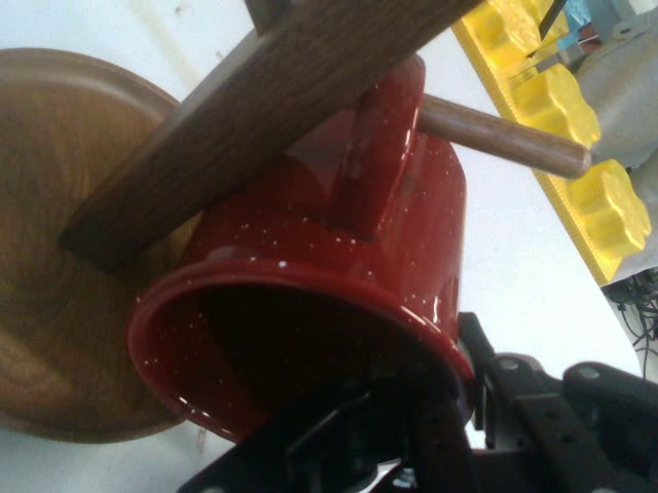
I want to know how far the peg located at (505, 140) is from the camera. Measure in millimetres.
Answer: About 159 mm.
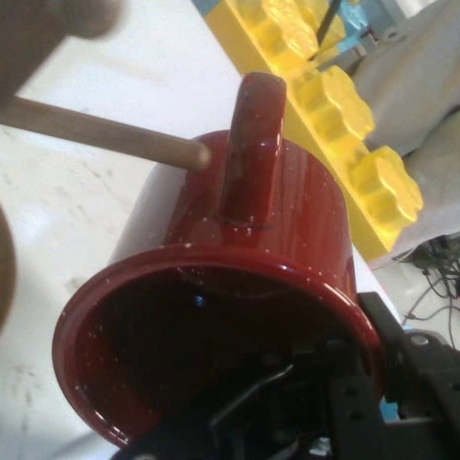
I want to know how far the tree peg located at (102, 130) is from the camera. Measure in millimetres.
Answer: About 180 mm.
